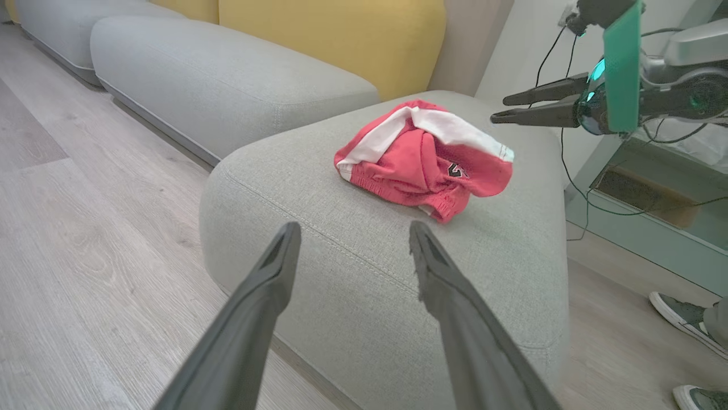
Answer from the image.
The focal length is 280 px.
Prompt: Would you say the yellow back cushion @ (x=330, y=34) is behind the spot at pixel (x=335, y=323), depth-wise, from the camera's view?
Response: Yes.

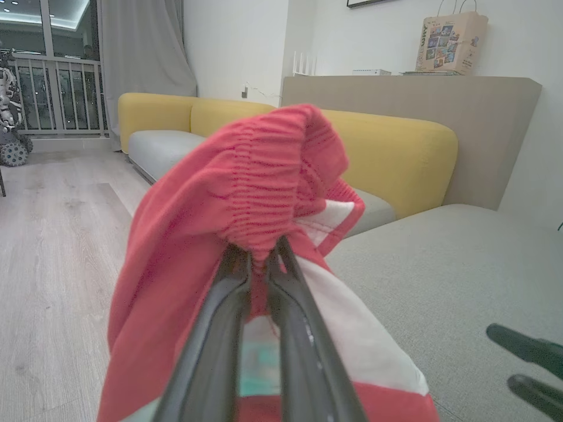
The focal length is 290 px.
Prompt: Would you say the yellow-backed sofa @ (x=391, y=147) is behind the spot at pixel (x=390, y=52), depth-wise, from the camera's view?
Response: No.

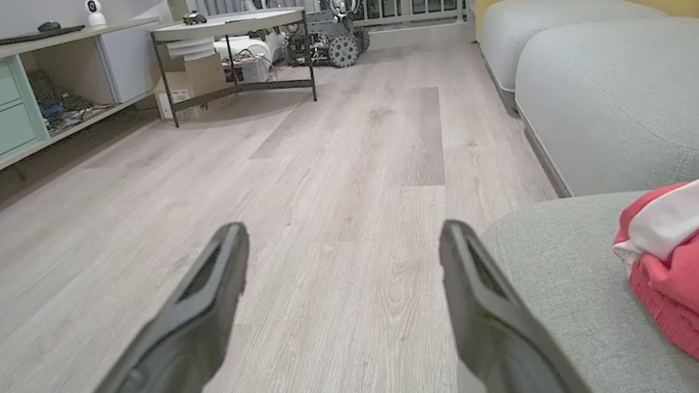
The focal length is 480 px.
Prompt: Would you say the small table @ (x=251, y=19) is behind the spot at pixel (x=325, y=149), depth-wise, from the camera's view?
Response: Yes.

